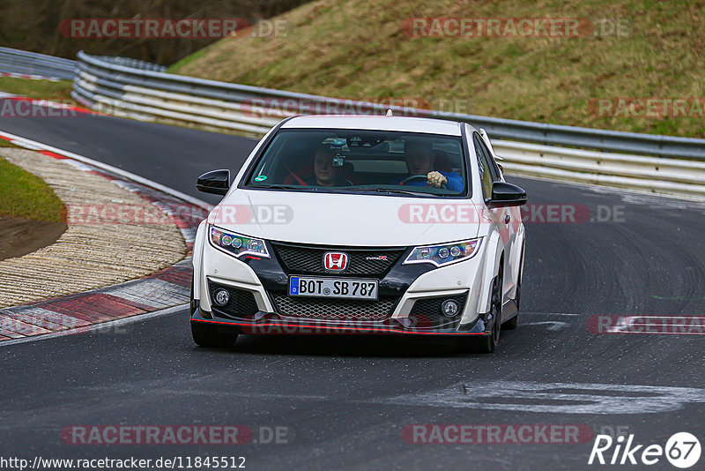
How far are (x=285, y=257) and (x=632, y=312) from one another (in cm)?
550

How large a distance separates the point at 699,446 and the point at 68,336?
6260 mm

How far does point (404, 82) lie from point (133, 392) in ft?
160

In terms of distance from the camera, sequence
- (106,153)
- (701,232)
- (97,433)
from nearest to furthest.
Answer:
(97,433) < (701,232) < (106,153)

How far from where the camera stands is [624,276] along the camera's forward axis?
2319 centimetres

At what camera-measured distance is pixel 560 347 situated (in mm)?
15914

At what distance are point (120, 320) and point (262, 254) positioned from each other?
2.99 metres

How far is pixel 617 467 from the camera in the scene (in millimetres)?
10047

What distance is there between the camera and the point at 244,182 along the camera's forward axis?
16.4 m

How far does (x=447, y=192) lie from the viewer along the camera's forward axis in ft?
52.8

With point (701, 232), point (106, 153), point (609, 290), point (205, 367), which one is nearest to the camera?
point (205, 367)

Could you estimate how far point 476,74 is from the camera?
6025cm

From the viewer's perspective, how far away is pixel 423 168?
1661 cm

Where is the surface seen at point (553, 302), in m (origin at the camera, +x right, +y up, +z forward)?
(1.75, -0.59, 20.17)

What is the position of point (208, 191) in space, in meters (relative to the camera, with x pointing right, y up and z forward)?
(-1.02, 0.31, 16.44)

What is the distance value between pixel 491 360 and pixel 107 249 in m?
7.82

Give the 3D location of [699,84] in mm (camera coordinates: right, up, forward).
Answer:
(8020, 3495, 53687)

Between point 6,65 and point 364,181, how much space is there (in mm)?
56463

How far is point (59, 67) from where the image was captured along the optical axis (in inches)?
2817

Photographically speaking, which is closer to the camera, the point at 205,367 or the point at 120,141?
the point at 205,367

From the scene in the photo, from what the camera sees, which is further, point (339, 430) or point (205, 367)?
point (205, 367)

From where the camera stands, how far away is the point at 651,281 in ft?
74.2

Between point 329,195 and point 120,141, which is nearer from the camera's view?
point 329,195
